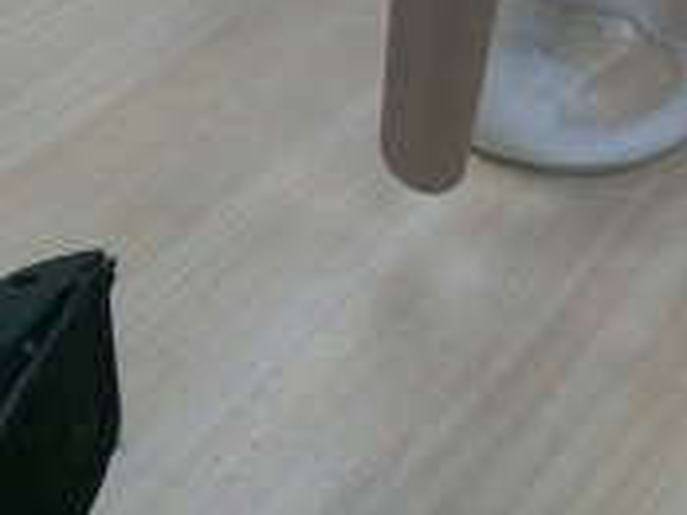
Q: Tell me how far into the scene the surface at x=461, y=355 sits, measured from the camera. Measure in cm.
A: About 16.6 centimetres.
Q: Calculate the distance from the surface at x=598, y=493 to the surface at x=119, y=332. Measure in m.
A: About 0.095 metres.
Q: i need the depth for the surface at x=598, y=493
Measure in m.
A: 0.149 metres from the camera.
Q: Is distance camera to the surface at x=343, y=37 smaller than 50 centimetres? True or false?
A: true
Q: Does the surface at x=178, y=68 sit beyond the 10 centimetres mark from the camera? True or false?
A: true
